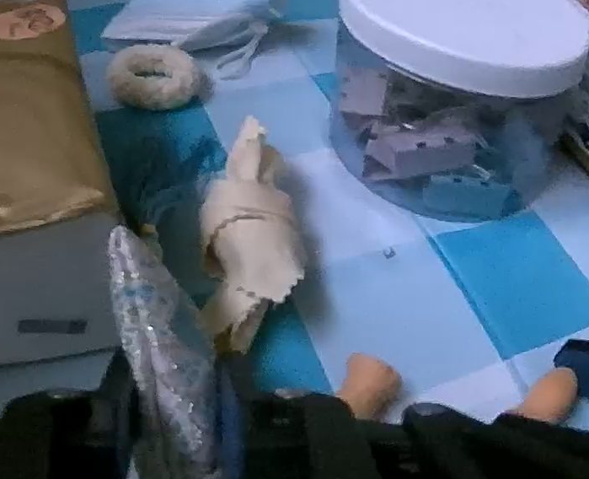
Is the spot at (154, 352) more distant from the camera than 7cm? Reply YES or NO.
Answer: YES
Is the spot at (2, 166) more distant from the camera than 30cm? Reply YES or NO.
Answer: NO
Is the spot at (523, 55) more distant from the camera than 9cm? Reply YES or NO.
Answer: YES
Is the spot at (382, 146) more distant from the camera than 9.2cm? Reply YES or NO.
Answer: YES
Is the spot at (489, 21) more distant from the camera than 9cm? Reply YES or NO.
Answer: YES
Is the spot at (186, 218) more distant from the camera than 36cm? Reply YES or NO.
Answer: NO
